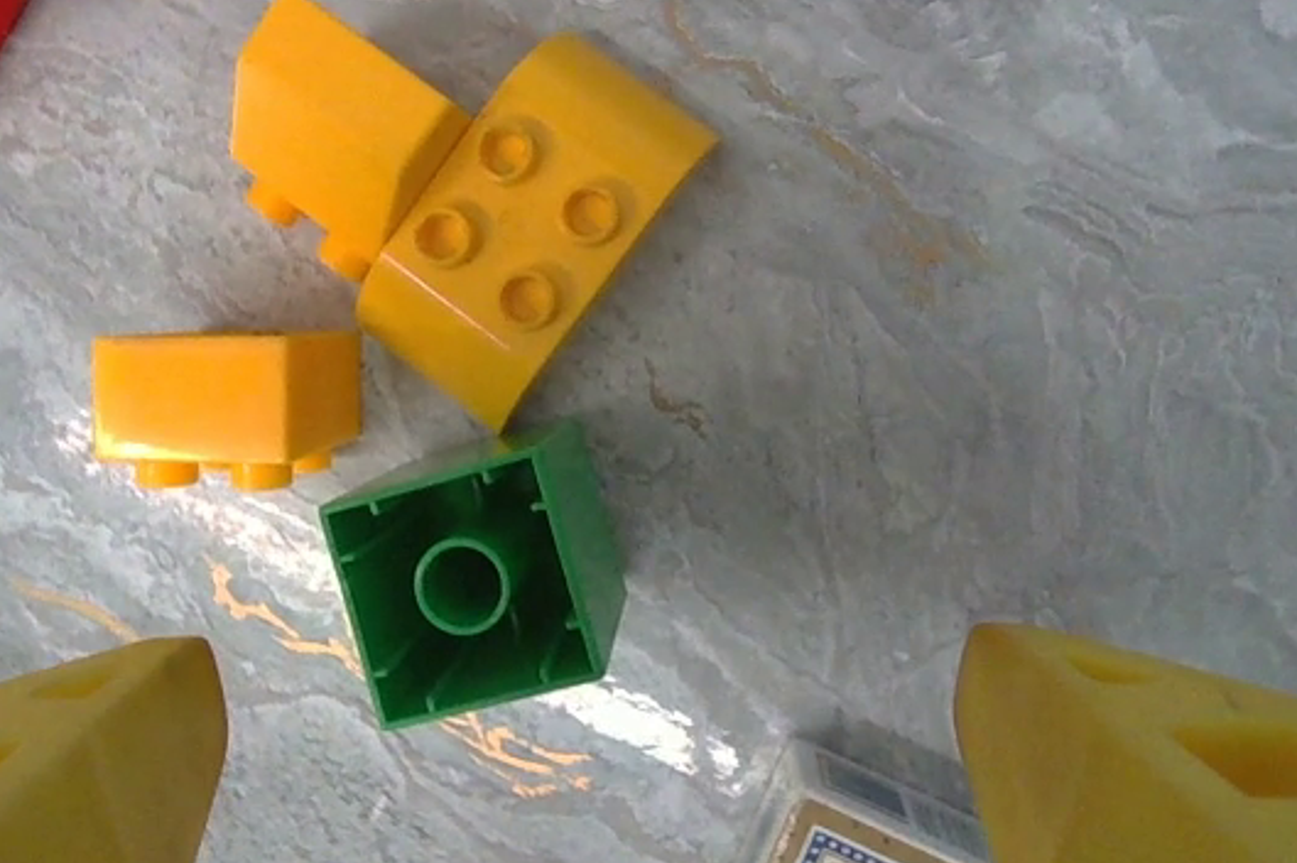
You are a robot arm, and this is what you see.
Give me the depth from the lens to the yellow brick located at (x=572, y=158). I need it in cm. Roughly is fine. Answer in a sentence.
From where the picture was taken, the yellow brick located at (x=572, y=158) is about 15 cm away.
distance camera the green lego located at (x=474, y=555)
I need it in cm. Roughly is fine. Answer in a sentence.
From where the picture was taken, the green lego located at (x=474, y=555) is about 14 cm away.
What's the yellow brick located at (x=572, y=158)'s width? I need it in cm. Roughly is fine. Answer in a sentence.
A grasp on the yellow brick located at (x=572, y=158) requires a jaw opening of about 3 cm.
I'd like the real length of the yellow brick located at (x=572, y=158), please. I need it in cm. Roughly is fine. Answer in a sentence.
The length of the yellow brick located at (x=572, y=158) is about 6 cm.
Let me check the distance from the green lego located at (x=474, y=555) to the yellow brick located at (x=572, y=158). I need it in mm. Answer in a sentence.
As the crow flies, the green lego located at (x=474, y=555) to the yellow brick located at (x=572, y=158) is 61 mm.
